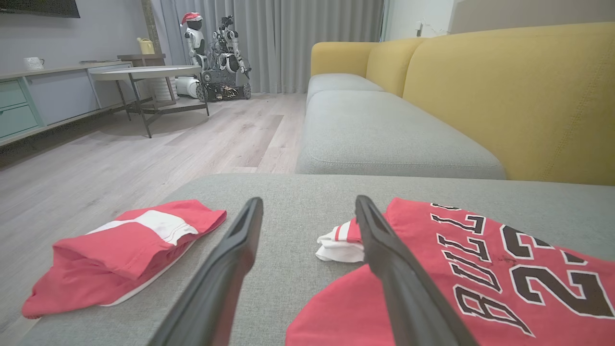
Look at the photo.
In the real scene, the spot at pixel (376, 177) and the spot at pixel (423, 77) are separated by 41.0 in, point to point.
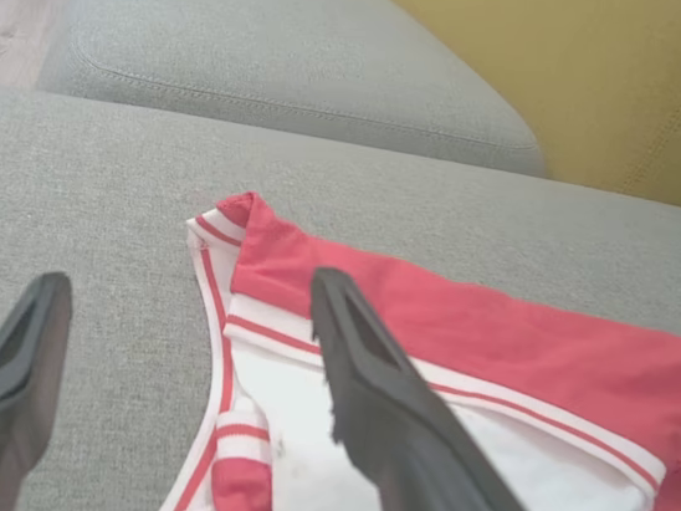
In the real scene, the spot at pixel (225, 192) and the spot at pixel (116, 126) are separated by 4.0 in, point to point.
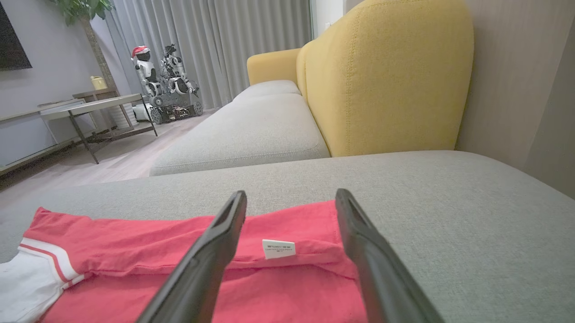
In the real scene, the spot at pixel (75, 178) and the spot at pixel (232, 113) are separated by 57.0 in, point to point.
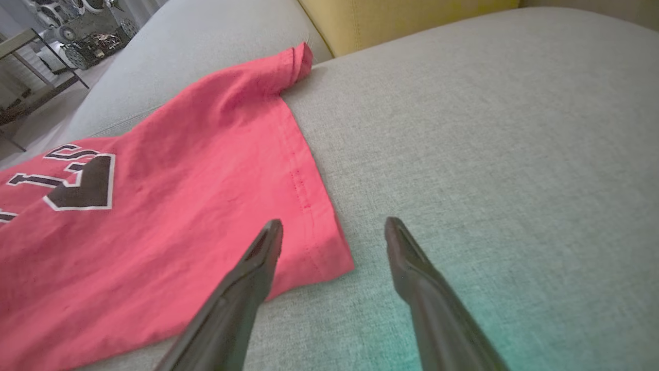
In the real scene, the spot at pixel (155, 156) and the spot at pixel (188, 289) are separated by 4.5 in, point to point.
